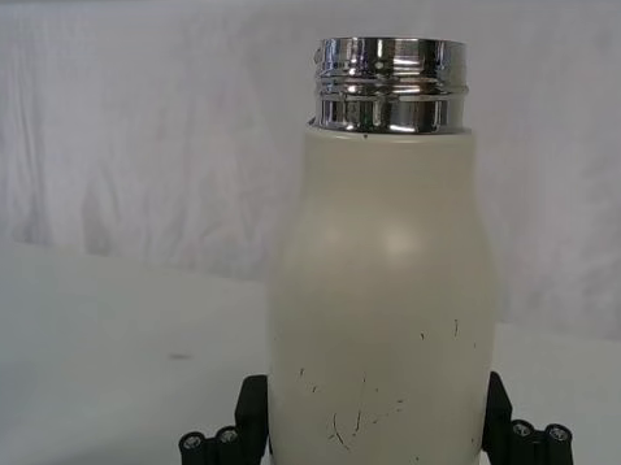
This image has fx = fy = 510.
How far is the thermos at (381,307) from me, looking through this camera?
4.9 in
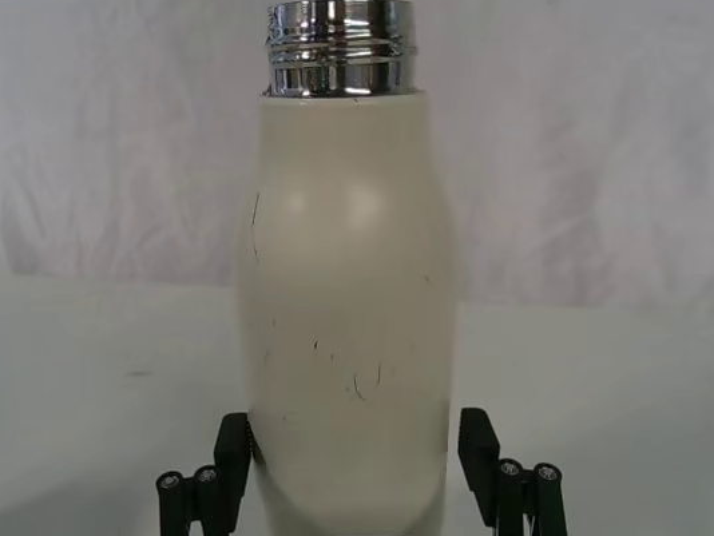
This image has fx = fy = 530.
How far is the spot at (201,507) from me, looking through this camera?
5.7 in
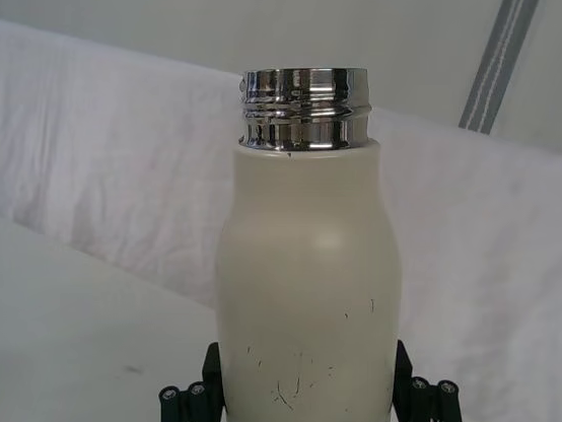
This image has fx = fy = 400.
How far is the thermos at (307,280) from me, looking through this camera?
4.7 in
